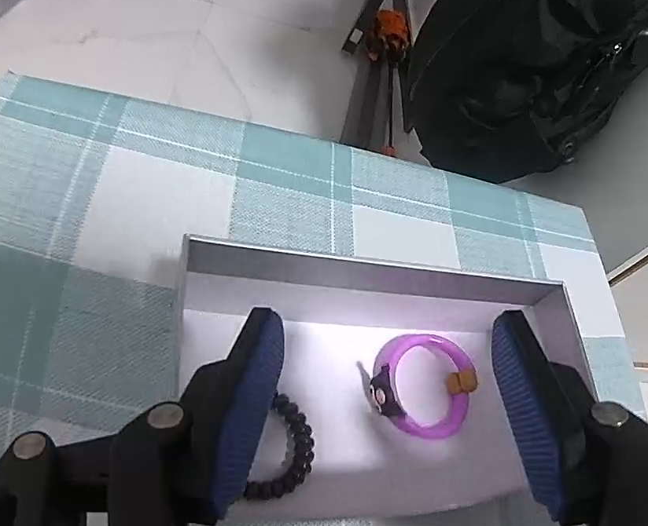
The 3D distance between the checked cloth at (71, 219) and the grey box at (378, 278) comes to 149mm.
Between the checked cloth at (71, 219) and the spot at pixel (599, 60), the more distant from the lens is the spot at pixel (599, 60).
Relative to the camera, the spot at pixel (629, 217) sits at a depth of 411mm.
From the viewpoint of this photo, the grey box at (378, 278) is 201mm away.
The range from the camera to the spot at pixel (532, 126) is 427mm.
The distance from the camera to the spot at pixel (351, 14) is 1172mm.
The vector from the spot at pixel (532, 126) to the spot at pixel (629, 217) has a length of 137mm.
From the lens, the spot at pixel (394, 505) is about 201mm away.
